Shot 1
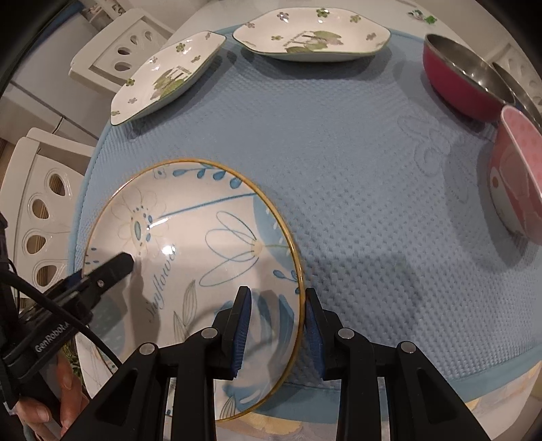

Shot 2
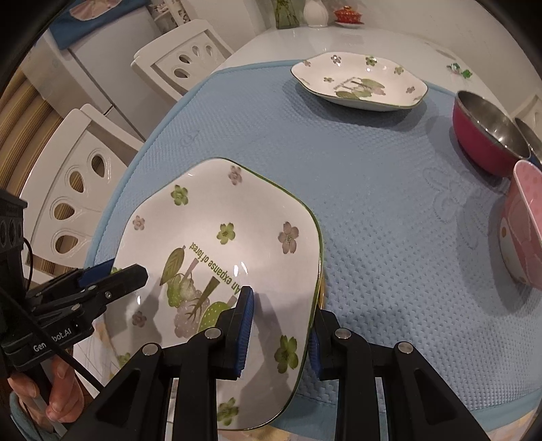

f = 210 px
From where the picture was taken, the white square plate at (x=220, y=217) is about 15 cm away.
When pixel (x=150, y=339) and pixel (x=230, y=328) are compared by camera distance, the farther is pixel (x=150, y=339).
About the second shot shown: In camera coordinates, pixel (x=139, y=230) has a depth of 16 cm.
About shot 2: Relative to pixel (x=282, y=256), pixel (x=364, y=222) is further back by 4 cm.
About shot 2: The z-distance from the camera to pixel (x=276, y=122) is 22 cm.
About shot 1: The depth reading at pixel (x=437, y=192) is 12 cm.
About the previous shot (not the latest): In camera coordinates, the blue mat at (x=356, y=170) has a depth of 14 cm.
